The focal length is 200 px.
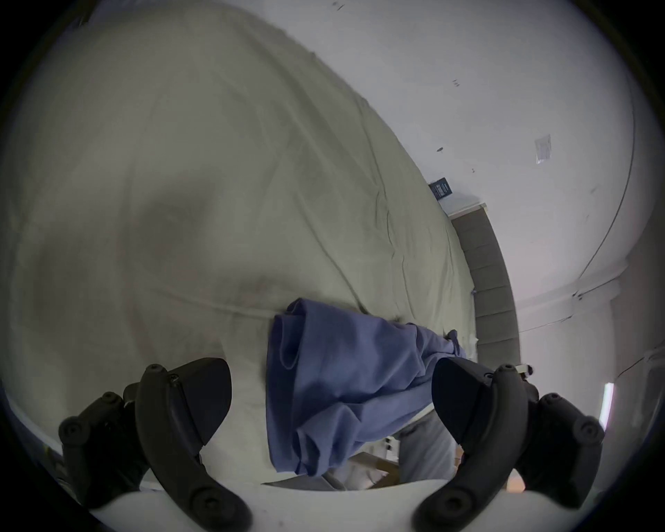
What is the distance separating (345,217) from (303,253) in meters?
0.07

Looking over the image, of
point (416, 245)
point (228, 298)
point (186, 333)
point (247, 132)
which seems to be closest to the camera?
point (186, 333)

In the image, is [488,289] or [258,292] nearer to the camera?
[258,292]

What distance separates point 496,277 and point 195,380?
136.1 cm

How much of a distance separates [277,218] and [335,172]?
11.0cm

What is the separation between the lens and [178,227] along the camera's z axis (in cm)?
8.3

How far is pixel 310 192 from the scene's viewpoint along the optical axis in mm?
169

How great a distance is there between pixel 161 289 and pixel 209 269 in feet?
0.09

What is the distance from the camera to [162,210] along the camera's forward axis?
76 mm

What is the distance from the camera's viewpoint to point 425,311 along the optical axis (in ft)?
1.12

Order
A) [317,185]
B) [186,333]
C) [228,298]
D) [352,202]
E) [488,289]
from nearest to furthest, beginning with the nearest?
[186,333]
[228,298]
[317,185]
[352,202]
[488,289]

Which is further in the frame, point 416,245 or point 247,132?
point 416,245

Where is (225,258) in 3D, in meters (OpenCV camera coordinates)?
(-0.061, -0.005, 0.101)

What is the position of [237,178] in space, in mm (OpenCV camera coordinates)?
(-65, -60, 115)

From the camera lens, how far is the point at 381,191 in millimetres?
296

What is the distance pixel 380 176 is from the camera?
0.31 m

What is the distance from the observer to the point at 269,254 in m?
0.12

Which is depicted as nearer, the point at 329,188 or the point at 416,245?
the point at 329,188

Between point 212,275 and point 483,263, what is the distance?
1367mm

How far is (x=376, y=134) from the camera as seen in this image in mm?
385

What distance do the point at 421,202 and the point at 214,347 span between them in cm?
61.9

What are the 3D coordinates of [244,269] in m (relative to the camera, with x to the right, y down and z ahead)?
(-0.052, 0.001, 0.109)

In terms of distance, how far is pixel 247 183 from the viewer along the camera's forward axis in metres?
0.12
